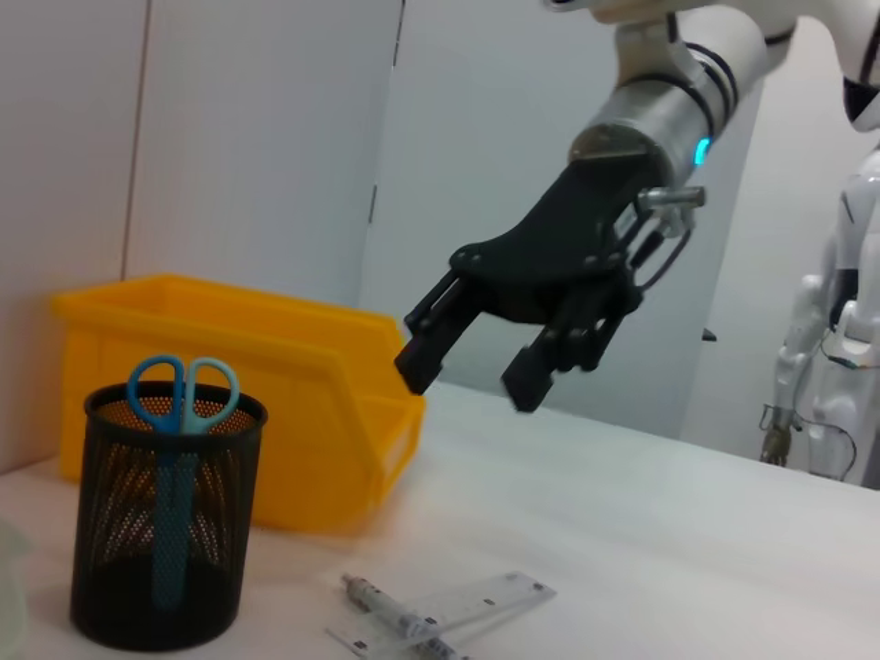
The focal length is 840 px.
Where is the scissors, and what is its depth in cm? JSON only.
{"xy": [175, 475], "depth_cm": 36.4}
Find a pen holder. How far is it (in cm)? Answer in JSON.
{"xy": [167, 501], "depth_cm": 36.8}
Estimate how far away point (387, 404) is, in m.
0.60
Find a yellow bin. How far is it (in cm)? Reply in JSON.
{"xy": [340, 436], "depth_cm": 48.9}
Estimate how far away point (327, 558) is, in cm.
49.0
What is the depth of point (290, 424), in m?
0.49
